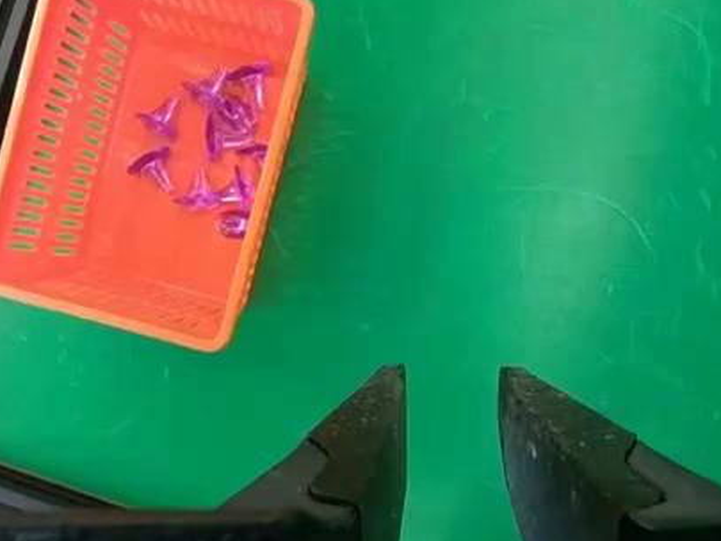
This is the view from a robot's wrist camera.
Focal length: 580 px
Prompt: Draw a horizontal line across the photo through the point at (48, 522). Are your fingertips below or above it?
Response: above

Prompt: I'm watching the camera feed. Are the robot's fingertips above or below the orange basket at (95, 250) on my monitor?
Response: below

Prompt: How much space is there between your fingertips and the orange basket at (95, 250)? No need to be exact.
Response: around 25 centimeters

